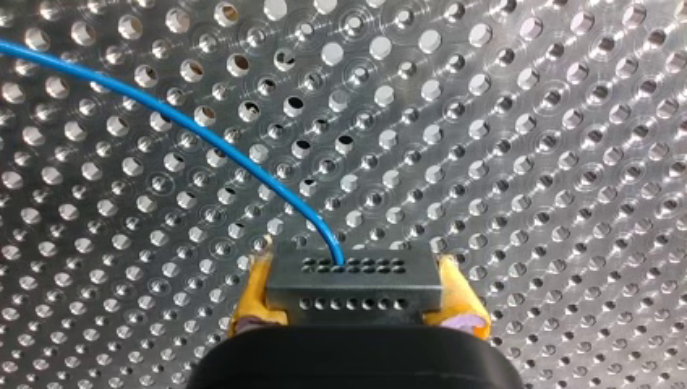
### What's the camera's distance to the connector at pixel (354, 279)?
From the viewpoint of this photo, the connector at pixel (354, 279) is 0.116 m away.

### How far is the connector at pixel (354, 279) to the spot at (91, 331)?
In the real scene, the connector at pixel (354, 279) and the spot at (91, 331) are separated by 0.234 m, point to point.

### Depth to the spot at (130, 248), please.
The camera depth at the spot at (130, 248) is 0.254 m.

